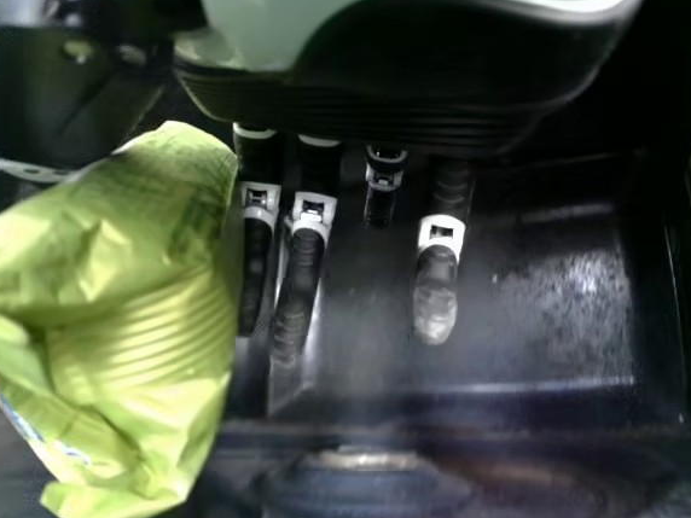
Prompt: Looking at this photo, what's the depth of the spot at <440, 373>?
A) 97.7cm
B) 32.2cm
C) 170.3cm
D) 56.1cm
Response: B) 32.2cm

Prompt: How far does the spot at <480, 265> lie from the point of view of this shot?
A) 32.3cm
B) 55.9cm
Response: A) 32.3cm

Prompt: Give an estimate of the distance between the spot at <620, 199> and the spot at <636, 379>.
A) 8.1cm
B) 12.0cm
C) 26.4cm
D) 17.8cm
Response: B) 12.0cm

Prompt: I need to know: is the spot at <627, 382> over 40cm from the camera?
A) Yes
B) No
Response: B) No

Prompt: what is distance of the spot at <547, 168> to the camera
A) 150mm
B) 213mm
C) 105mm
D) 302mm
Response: D) 302mm

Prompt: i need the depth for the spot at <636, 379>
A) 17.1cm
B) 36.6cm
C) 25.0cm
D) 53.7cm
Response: C) 25.0cm

